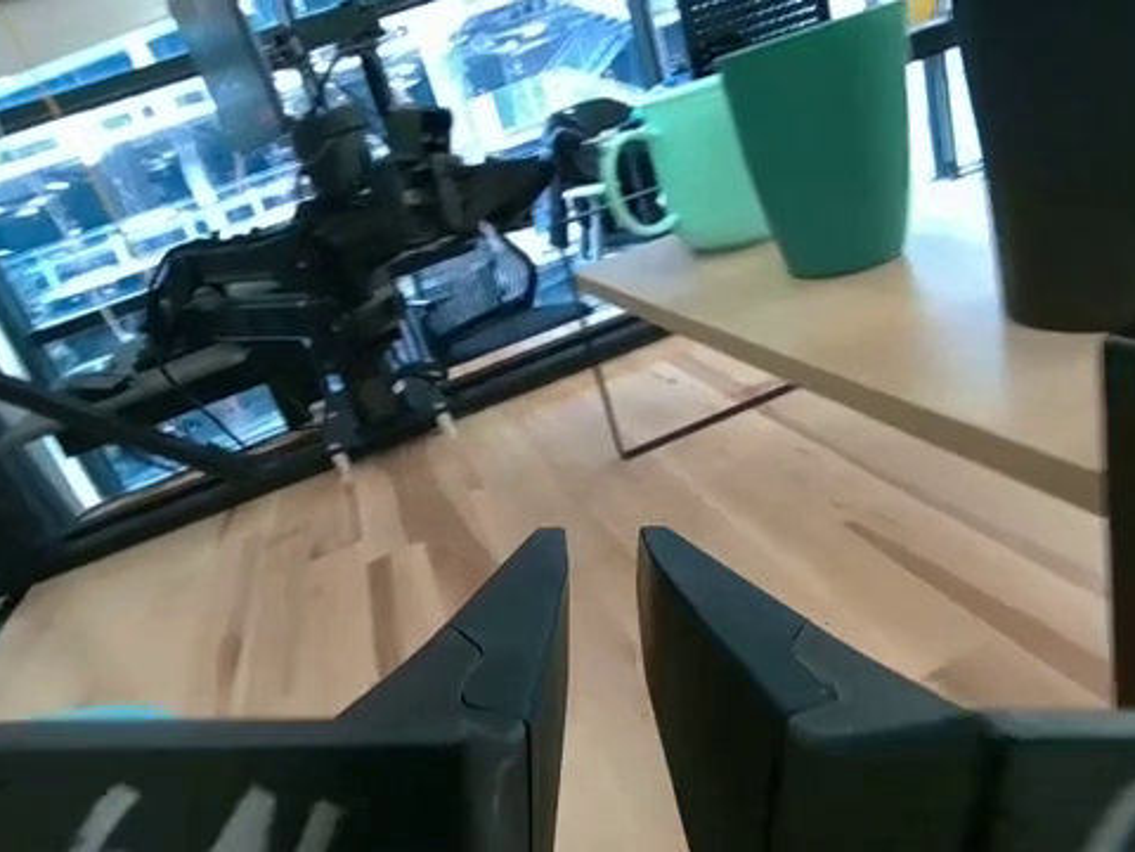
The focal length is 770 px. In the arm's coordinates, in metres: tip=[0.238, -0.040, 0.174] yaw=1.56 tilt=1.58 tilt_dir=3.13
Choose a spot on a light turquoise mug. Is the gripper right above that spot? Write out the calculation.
Light turquoise mug: at (689, 131)
Going straight down, the gripper lands: below the image
Error right in the image ≈ 0.090 m
Error up in the image ≈ 0.362 m
Image right, in the arm's axes = (cos(yaw), sin(yaw)) = (cos(1.56), sin(1.56)) = (0.011, 1.000)
Image up, in the arm's axes = (-sin(yaw), cos(yaw)) = (-1.000, 0.011)
Move = error right × image right + error up × image up = 0.090 × (0.011, 1.000) + 0.362 × (-1.000, 0.011) = (-0.361, 0.094) m
New position = tip + move = (0.238, -0.040) + (-0.361, 0.094) = (-0.123, 0.054) m
Length of the move = √((-0.361)² + 0.094²) = 0.373 m
Lined up (within 0.02 m)? 0.373 ≥ 0.02, so no
